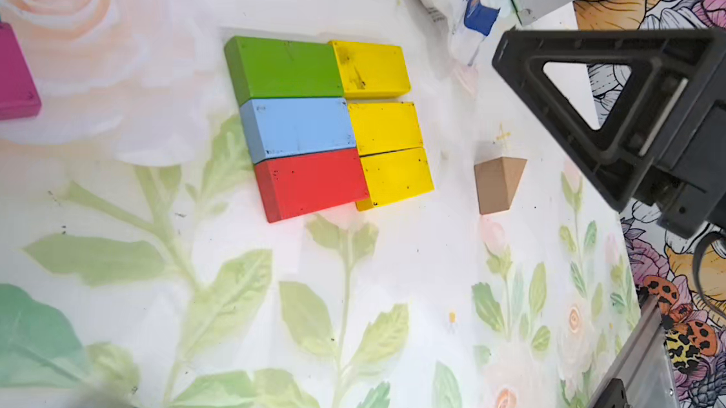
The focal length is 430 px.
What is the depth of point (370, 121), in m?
0.27
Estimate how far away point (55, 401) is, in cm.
16.2
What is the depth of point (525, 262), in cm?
41.3
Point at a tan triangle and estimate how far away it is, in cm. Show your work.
Location: (498, 182)
Opposite edges: (499, 157), (506, 210)
Span in pixels = √((506 − 499)² + (210 − 157)²) = 53 px
Real span ≈ 4.1 cm
Distance from the camera = focal length × real span / span in pixels = 430 × 4.1 / 53 = 33.3 cm
